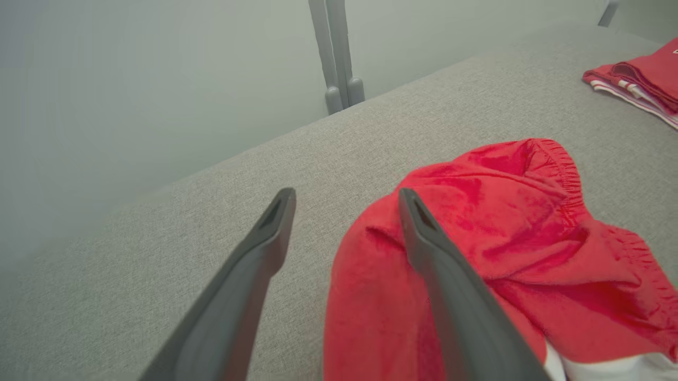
Are the camera and the spot at (252, 311) separated by more than 10 cm? Answer in JSON. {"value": false}
The spot at (309, 15) or the spot at (545, 175): which one is nearer the camera? Answer in JSON. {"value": "spot at (545, 175)"}
Checking: how far is the spot at (68, 328) from the spot at (309, 15)? [cm] A rough figure will do. Answer in JSON. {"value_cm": 58}
What is the distance between the camera and the spot at (389, 39)? [cm] A rough figure will do. Answer in JSON. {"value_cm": 63}
Find the depth of the spot at (300, 299). [cm] A rough figure will do. Answer in JSON. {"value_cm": 20}
Check whether the spot at (59, 200) lies at a greater depth than the spot at (68, 328). Answer in JSON. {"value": true}
